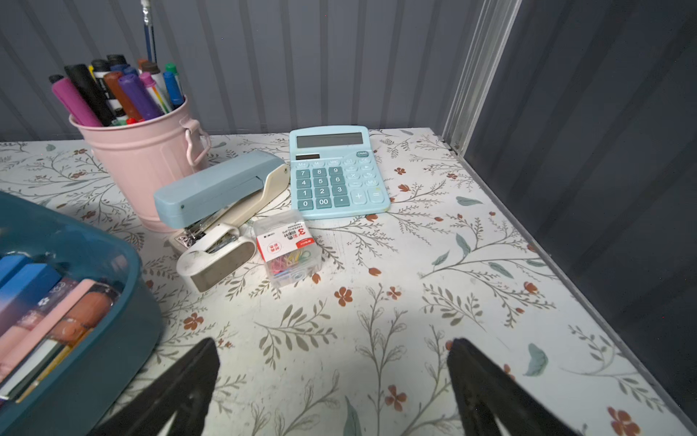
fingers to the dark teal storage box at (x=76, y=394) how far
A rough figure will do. Distance is 0.15 m.
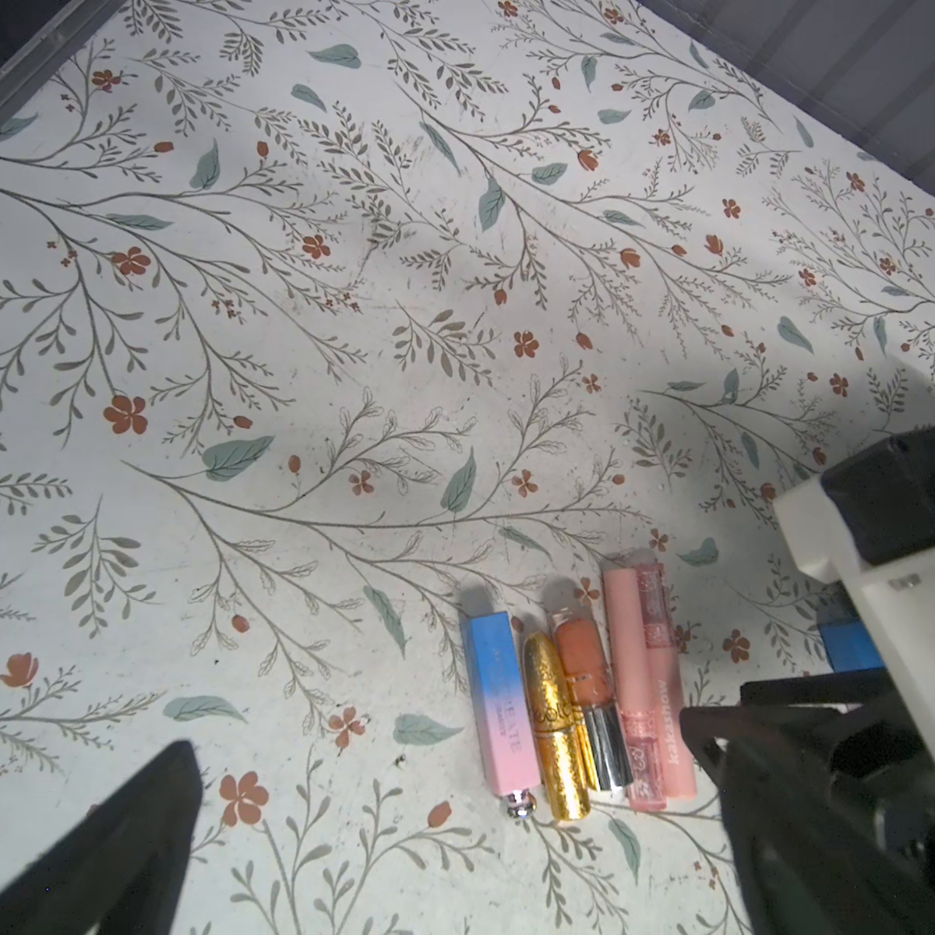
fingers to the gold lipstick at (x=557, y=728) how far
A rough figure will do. Distance is 0.16 m.
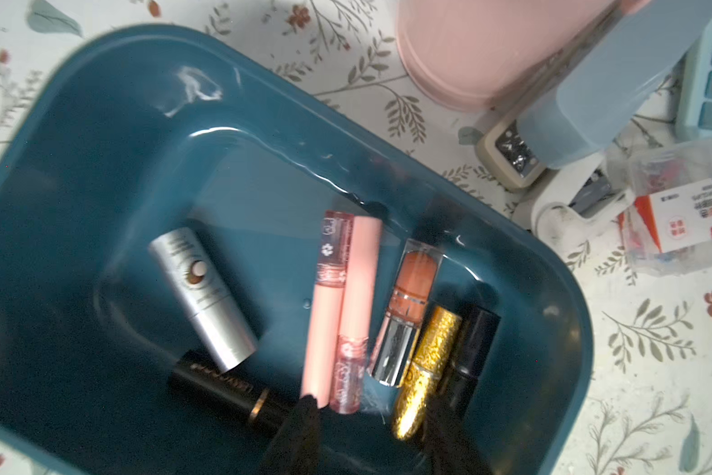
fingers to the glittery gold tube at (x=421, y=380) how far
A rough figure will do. Distance is 0.08 m.
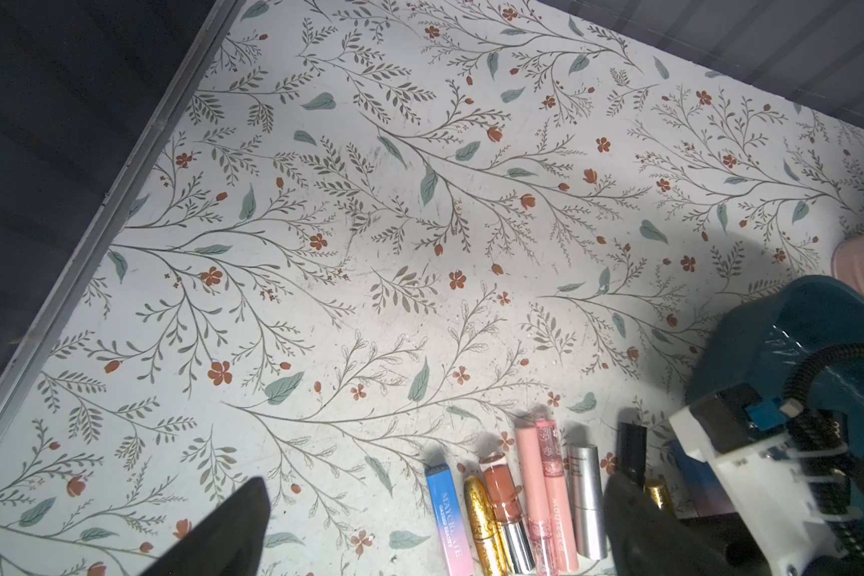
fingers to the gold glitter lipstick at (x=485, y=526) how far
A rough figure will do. Distance is 0.19 m.
